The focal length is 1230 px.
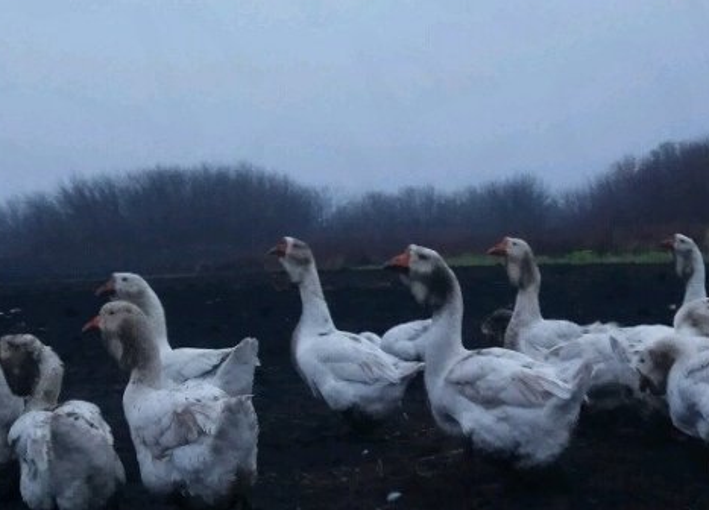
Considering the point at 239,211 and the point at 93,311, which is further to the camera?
the point at 239,211

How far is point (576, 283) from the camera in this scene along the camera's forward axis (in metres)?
24.6

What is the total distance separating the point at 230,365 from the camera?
943cm

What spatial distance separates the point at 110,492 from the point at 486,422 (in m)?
2.44

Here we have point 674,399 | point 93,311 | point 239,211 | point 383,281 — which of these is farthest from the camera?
point 239,211

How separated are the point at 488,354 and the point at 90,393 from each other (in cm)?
527

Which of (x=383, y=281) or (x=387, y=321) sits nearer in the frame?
(x=387, y=321)

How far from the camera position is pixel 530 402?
800 cm

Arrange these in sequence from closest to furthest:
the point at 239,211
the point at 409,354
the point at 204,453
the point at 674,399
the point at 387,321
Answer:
1. the point at 204,453
2. the point at 674,399
3. the point at 409,354
4. the point at 387,321
5. the point at 239,211

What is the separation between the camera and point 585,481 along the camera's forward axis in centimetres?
844

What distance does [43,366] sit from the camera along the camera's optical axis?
8.31 meters

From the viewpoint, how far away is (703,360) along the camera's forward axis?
8.82 metres

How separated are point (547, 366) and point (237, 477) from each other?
2605 millimetres

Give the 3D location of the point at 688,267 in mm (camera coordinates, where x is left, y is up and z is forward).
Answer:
(-3632, -140, 13157)

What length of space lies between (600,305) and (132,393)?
41.3ft

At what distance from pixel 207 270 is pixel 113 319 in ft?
90.5

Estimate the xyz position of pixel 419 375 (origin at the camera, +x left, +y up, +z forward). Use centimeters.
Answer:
(-70, -128, 1301)

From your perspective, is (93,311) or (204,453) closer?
(204,453)

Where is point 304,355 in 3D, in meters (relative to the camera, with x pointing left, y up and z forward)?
(0.42, -0.87, 10.58)

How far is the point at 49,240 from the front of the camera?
53.8 meters

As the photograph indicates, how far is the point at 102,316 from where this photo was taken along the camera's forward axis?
8.29 metres

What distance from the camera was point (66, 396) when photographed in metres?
12.2

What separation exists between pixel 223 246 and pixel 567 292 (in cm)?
2791
